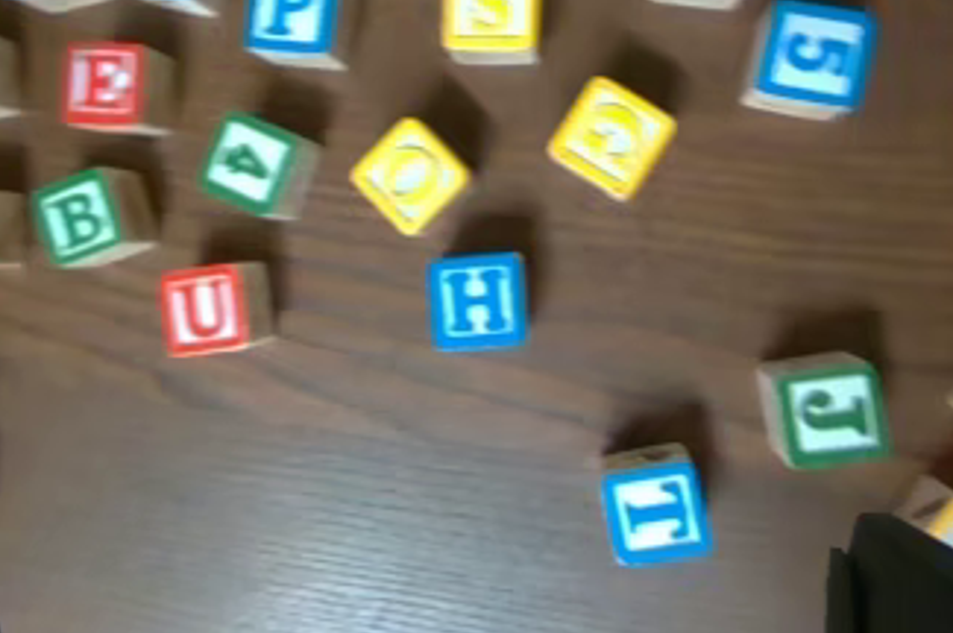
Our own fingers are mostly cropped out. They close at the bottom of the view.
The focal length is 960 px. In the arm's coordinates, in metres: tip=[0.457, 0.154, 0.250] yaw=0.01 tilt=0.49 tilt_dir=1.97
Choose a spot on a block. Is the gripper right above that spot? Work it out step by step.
Block: at (614, 133)
Going straight down, the gripper lands at: (531, 385)
Error right in the image: about 0.029 m
Error up in the image: about 0.085 m
Image right, in the arm's axes = (cos(yaw), sin(yaw)) = (cos(0.01), sin(0.01)) = (1.000, 0.010)
Image up, in the arm's axes = (-sin(yaw), cos(yaw)) = (-0.010, 1.000)
Move = error right * image right + error up * image up = 0.029 * (1.000, 0.010) + 0.085 * (-0.010, 1.000) = (0.028, 0.085) m
New position = tip + move = (0.457, 0.154) + (0.028, 0.085) = (0.485, 0.239) m
Distance to move = sqrt(0.028^2 + 0.085^2) = 0.089 m
Lined up (within 0.02 m)? 0.089 >= 0.02, so no
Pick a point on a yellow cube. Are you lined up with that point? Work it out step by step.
Yellow cube: at (411, 174)
Going straight down, the gripper lands at: (531, 385)
Error right in the image: about -0.038 m
Error up in the image: about 0.073 m
Image right, in the arm's axes = (cos(yaw), sin(yaw)) = (cos(0.01), sin(0.01)) = (1.000, 0.010)
Image up, in the arm's axes = (-sin(yaw), cos(yaw)) = (-0.010, 1.000)
Move = error right * image right + error up * image up = -0.038 * (1.000, 0.010) + 0.073 * (-0.010, 1.000) = (-0.039, 0.073) m
New position = tip + move = (0.457, 0.154) + (-0.039, 0.073) = (0.418, 0.227) m
Distance to move = sqrt((-0.039)^2 + 0.073^2) = 0.083 m
Lined up (within 0.02 m)? 0.083 >= 0.02, so no
